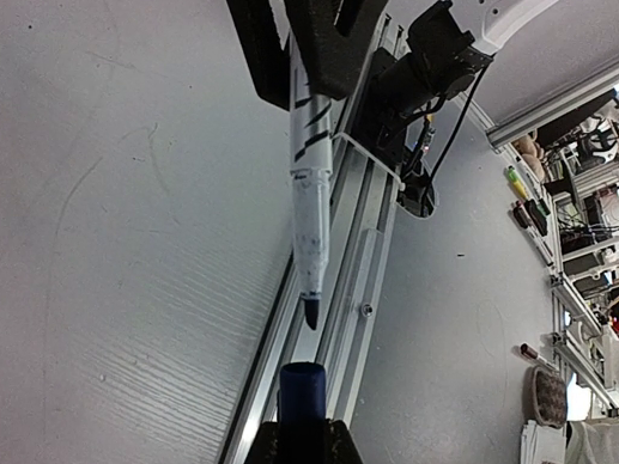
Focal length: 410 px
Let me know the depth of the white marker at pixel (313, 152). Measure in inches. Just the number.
3.5
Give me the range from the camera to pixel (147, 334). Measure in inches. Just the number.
9.7
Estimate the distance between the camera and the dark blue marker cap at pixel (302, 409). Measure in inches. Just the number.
3.4
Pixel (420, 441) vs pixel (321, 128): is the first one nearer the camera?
no
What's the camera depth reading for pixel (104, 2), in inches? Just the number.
11.9
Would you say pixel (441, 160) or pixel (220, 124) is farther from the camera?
pixel (441, 160)
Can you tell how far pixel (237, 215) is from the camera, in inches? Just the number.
12.6
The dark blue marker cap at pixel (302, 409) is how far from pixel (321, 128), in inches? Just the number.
2.5
